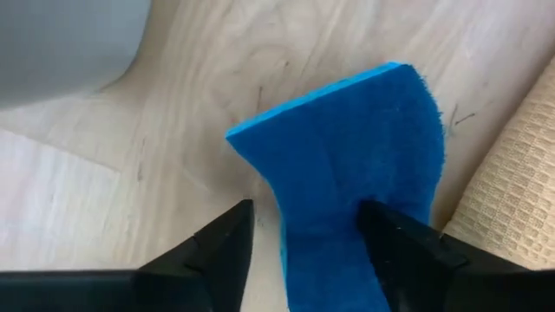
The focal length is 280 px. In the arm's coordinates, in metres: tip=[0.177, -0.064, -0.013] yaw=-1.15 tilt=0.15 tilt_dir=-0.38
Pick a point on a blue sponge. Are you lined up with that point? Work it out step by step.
Blue sponge: at (352, 173)
Going straight down, the gripper lands at: (305, 208)
Gap right in the image: about 0.016 m
Gap up in the image: about 0.015 m
Image right, in the arm's axes = (cos(yaw), sin(yaw)) = (cos(-1.15), sin(-1.15)) = (0.408, -0.913)
Image up, in the arm's axes = (-sin(yaw), cos(yaw)) = (0.913, 0.408)
Move = gap right * image right + gap up * image up = 0.016 * (0.408, -0.913) + 0.015 * (0.913, 0.408) = (0.020, -0.008) m
Goal = tip + move = (0.177, -0.064) + (0.020, -0.008) = (0.197, -0.072) m
Length of the move = sqrt(0.020^2 + (-0.008)^2) = 0.022 m
Lined up (within 0.02 m)? 0.022 >= 0.02, so no
